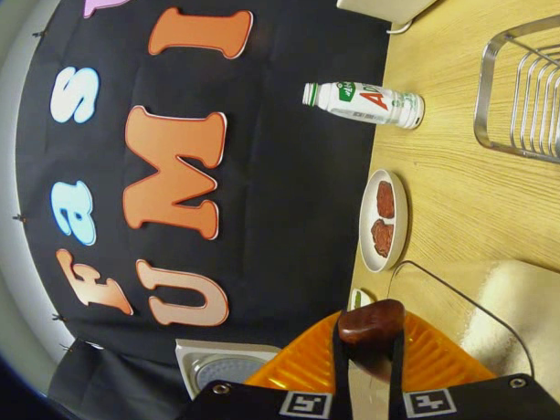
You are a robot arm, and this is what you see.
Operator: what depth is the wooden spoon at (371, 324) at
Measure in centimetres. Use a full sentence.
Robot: In camera coordinates, the wooden spoon at (371, 324) has a depth of 9.8cm.
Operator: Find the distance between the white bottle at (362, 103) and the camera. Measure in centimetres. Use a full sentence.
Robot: The camera sees the white bottle at (362, 103) at a depth of 38.6cm.
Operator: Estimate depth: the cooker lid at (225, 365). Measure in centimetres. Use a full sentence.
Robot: Along the camera's viewing axis, the cooker lid at (225, 365) is 45.9cm out.
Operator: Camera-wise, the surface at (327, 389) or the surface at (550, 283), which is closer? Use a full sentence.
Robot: Depth-wise, of the surface at (327, 389) and the surface at (550, 283), the nearer is the surface at (327, 389).
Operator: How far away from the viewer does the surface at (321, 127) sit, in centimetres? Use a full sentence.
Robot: The depth of the surface at (321, 127) is 72.2cm.
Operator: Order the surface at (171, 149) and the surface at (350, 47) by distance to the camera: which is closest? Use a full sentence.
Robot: Between the surface at (171, 149) and the surface at (350, 47), the lens is nearest to the surface at (350, 47).
